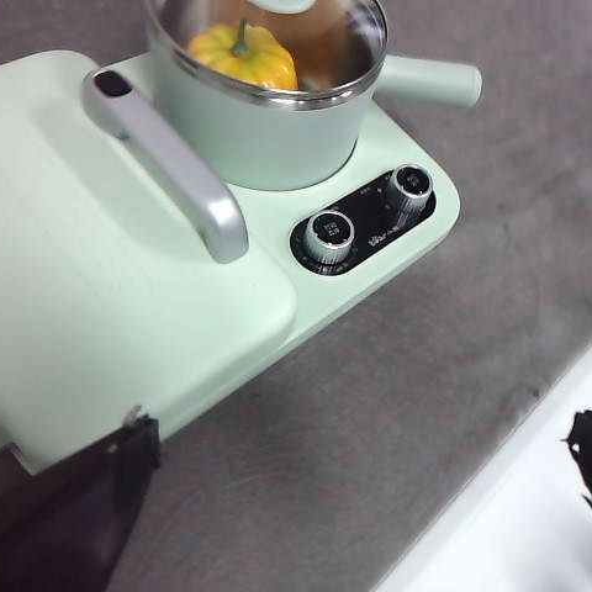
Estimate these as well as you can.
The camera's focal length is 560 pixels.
- how far forward along the approach axis is the lid @ (247, 37) relative to the finger tips
A) 23 inches
B) 13 inches
- B
- What lateral offset separates the lid @ (247, 37) from the gripper's fingertips?
A) left: 3 inches
B) right: 3 inches
- A
- up or down in the cam view to aim at the lid @ (247, 37)
A) up
B) down
- A
